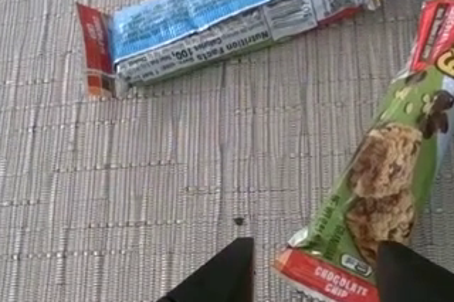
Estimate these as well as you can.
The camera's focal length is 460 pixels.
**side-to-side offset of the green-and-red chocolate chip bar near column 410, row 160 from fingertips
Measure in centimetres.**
right by 3.4

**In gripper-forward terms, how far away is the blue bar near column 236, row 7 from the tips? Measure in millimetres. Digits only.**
93

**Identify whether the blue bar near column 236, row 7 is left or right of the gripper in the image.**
left

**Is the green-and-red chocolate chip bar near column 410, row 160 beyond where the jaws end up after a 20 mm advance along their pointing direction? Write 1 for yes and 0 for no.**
1

